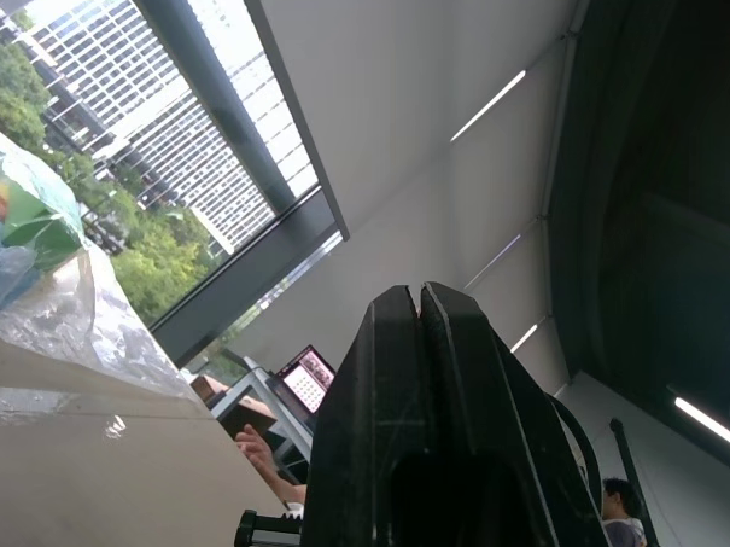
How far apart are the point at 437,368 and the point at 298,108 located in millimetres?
1257

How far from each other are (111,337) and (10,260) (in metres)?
0.114

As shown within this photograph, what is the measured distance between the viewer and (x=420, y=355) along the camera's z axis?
7.0 cm

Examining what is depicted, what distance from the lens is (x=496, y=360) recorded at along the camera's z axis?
0.220ft

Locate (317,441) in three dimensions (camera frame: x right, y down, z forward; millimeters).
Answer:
(-6, 23, 65)

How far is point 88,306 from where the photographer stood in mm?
440

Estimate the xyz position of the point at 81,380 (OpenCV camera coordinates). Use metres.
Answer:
(-0.217, 0.083, 0.361)

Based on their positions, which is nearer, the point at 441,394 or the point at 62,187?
the point at 441,394

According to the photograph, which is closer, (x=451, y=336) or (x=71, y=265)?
(x=451, y=336)

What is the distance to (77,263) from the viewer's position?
1.533 ft

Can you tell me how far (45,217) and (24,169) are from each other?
4.2 centimetres

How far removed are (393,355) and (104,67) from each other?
1.629 m

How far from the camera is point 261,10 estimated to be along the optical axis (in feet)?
3.362

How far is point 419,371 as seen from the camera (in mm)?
67

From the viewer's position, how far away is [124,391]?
407mm

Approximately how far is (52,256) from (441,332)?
1.492ft

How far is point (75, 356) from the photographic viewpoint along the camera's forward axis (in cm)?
37.3

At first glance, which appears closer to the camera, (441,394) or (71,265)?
(441,394)

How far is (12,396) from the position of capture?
282 millimetres

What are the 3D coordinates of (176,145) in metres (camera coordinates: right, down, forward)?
(-0.635, -0.434, 1.596)
